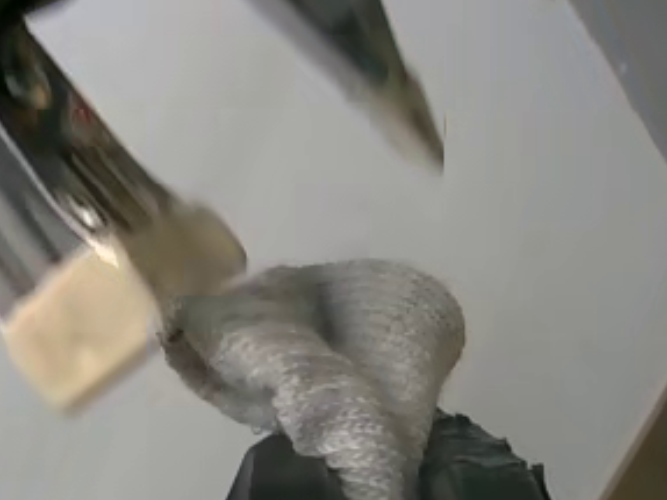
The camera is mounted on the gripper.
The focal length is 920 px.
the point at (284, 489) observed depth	7.5 centimetres
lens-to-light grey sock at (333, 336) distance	9.6 centimetres
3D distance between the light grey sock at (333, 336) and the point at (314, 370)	0.8 centimetres
